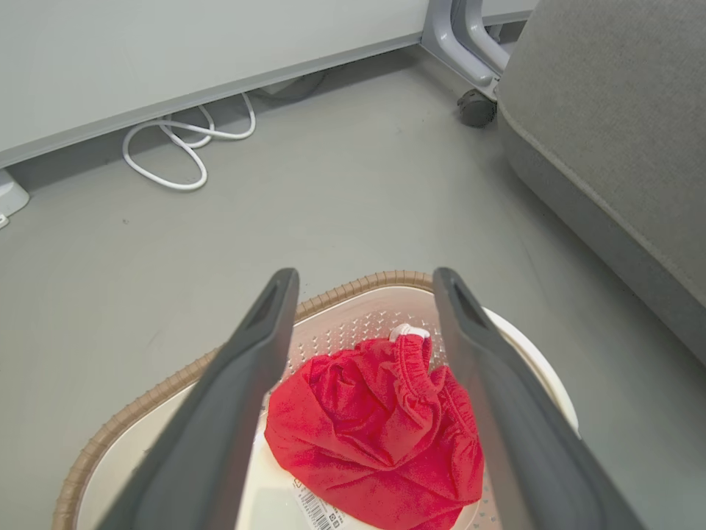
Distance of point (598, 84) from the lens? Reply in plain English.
Looks like 32.4 cm.

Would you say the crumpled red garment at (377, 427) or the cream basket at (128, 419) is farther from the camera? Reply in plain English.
The farther one is the crumpled red garment.

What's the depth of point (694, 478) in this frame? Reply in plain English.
The camera is 35.0 cm from point (694, 478).

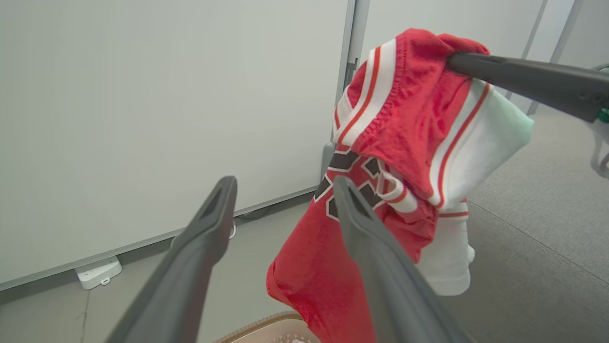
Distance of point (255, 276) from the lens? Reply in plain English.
Looks like 68.3 cm.

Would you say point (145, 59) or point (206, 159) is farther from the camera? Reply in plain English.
The farther one is point (206, 159).

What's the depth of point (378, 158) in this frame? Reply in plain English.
The camera is 15.7 cm from point (378, 158).

